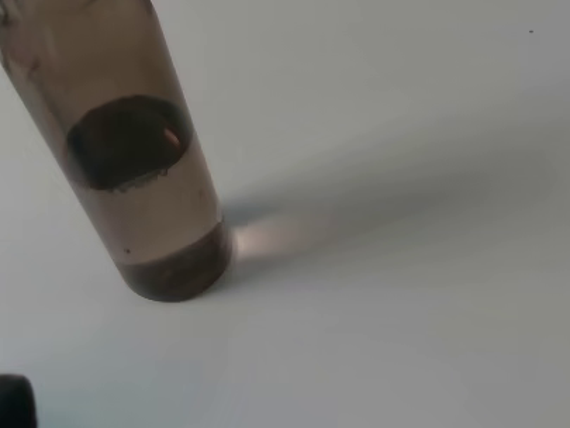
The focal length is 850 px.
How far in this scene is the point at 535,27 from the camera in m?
0.546

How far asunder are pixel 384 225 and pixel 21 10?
9.09 inches

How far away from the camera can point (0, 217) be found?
50.4 centimetres

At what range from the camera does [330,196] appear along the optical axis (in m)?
0.483

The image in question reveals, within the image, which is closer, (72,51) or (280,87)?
(72,51)

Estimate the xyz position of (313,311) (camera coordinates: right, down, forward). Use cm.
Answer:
(1.4, 5.0, 43.8)

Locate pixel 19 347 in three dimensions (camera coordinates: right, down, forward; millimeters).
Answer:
(-134, 67, 449)

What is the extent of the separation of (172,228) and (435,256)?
13.9 cm

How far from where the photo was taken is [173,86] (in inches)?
13.98

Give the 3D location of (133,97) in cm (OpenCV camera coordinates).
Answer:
(-5.9, -4.5, 33.5)

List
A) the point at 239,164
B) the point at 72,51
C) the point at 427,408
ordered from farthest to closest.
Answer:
1. the point at 239,164
2. the point at 427,408
3. the point at 72,51

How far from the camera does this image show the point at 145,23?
325 mm

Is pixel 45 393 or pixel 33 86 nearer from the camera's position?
pixel 33 86

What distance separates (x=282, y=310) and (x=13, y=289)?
0.479 ft

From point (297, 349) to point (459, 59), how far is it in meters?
0.225

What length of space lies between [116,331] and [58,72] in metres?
0.172

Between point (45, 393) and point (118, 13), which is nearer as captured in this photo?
point (118, 13)

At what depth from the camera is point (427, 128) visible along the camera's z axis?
0.504 metres

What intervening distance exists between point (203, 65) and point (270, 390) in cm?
24.0

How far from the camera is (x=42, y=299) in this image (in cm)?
46.5

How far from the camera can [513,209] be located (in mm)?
460

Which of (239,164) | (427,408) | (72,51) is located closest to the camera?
(72,51)

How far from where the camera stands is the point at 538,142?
1.595 ft
